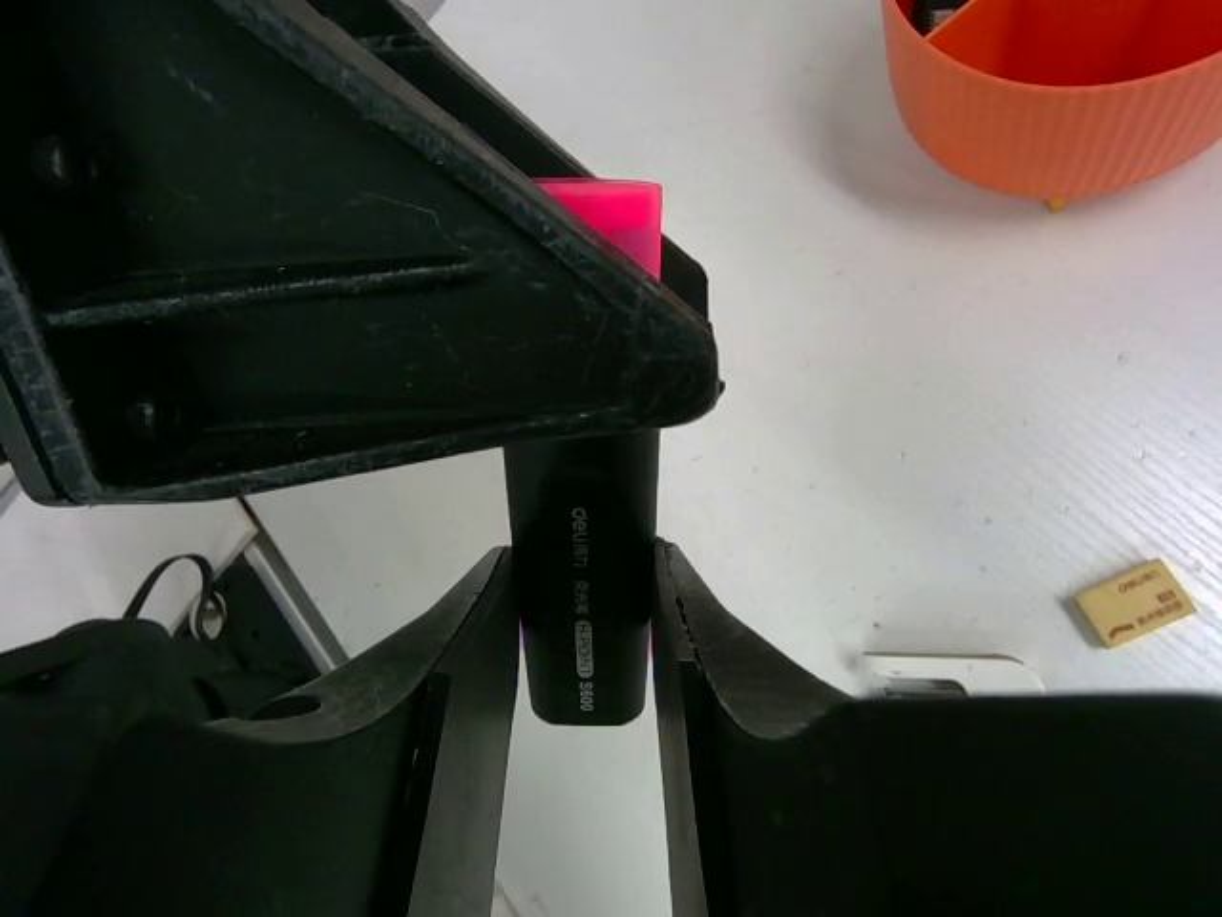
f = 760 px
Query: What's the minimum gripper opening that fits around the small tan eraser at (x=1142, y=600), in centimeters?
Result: 2.2 centimeters
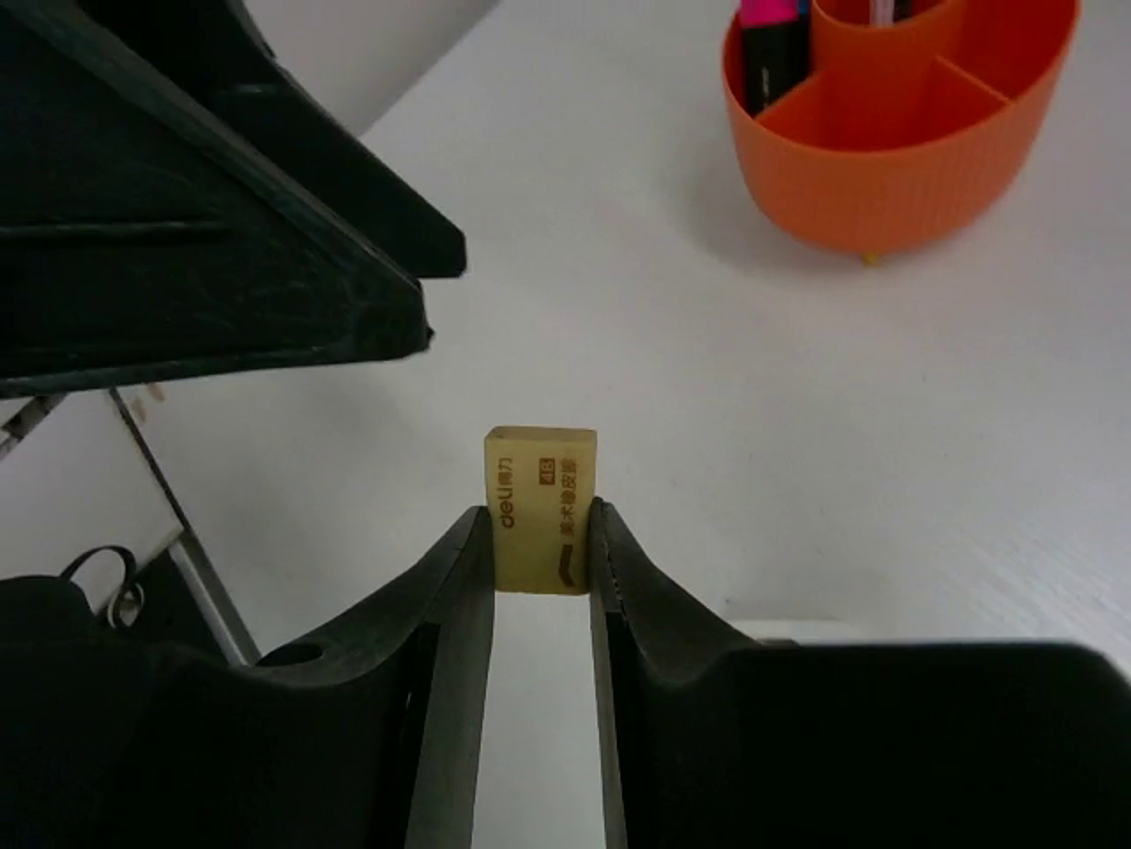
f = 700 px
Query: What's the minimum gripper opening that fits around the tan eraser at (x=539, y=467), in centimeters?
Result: 2.0 centimeters
